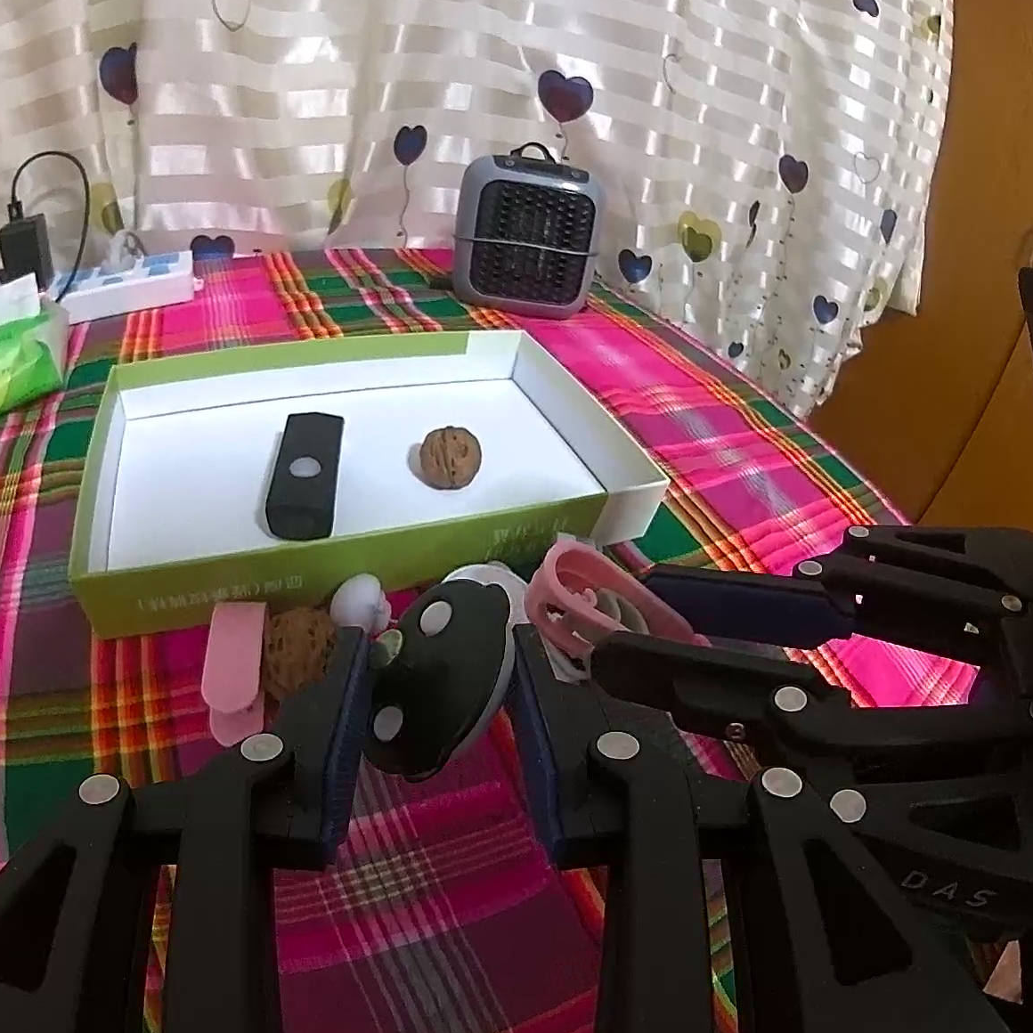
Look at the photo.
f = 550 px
I'd like to know the width of the walnut @ (449, 455). (in cm)
Answer: 3.0 centimeters
Locate a white power strip and estimate the distance from the camera (cm).
Answer: (124, 288), 37.1 centimeters
Locate a grey heater and estimate the distance from the camera (cm).
Answer: (529, 239), 39.8 centimeters
